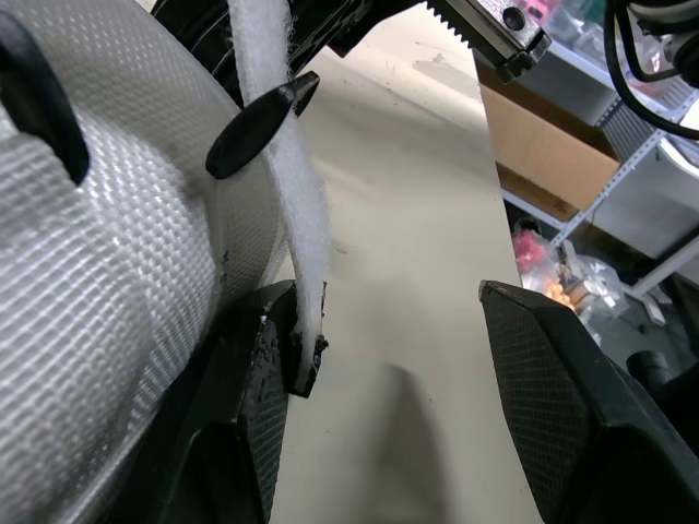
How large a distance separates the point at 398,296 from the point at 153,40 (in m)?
0.088

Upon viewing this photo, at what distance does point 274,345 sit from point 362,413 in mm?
29

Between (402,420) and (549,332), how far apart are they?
0.138 feet

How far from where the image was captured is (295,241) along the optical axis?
0.241 feet

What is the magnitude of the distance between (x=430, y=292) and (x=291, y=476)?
7.5cm

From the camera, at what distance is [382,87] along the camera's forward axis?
0.806 ft

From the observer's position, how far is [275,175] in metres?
0.069

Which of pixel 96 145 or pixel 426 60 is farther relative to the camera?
pixel 426 60

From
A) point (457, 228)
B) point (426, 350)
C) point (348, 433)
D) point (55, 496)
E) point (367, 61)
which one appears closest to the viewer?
point (55, 496)

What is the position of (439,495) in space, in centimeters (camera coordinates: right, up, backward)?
(1.9, -4.9, -9.0)

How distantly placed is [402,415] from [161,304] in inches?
2.48

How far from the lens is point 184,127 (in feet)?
0.216

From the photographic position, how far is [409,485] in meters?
0.089

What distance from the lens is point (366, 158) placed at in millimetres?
179

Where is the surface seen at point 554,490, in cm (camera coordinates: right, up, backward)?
(3.4, -3.7, -6.9)

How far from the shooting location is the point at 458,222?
17.5cm

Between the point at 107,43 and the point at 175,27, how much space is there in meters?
0.034

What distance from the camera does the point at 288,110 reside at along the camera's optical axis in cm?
6.8

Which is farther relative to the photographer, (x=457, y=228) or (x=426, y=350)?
(x=457, y=228)

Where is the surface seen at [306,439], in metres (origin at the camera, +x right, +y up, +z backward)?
(-0.008, -0.035, -0.084)

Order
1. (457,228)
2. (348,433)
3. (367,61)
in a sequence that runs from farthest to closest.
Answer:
(367,61) > (457,228) > (348,433)

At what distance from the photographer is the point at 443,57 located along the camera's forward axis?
0.355m
